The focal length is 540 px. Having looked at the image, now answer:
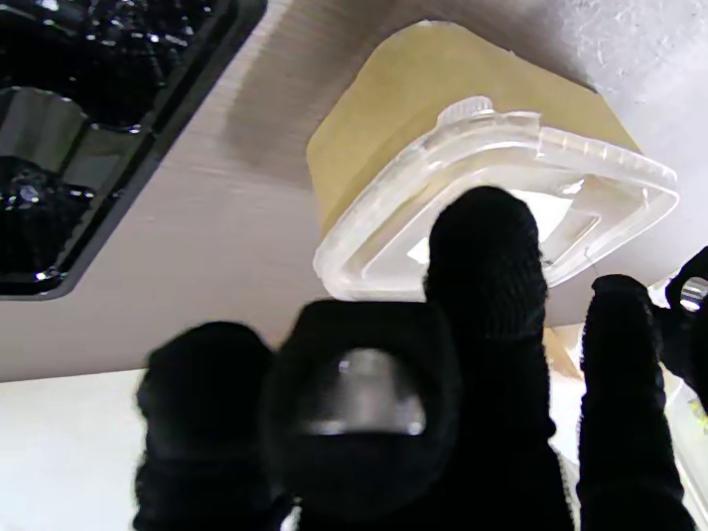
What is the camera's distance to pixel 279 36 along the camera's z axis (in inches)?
7.52

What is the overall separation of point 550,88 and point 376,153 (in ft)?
0.294

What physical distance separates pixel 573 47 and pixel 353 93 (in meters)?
0.104

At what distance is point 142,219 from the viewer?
261 millimetres

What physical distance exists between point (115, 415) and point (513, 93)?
1.035 feet

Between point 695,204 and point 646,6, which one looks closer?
point 646,6

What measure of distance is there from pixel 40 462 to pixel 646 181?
360 mm

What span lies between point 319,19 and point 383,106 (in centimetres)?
3.5

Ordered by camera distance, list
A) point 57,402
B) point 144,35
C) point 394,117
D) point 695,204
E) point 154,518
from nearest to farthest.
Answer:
point 154,518 → point 144,35 → point 394,117 → point 57,402 → point 695,204

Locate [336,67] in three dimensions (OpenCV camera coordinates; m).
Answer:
(-0.006, -0.074, 0.210)

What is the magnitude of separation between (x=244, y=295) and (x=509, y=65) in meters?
0.218

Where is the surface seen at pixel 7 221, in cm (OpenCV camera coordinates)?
(-12.2, -1.6, 22.1)

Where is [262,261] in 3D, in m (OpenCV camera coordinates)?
(-0.050, -0.002, 0.325)

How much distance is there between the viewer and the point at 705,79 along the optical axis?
284 mm

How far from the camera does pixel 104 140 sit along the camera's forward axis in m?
0.168

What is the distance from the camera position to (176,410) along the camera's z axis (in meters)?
0.074

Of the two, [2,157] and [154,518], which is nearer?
[154,518]

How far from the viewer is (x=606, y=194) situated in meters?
0.233

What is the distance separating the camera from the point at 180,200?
0.256 meters

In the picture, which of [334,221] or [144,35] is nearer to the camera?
[144,35]

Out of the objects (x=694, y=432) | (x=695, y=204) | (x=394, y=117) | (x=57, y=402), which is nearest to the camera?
(x=394, y=117)

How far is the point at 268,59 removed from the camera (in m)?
0.199

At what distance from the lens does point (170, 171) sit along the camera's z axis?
23.6 cm
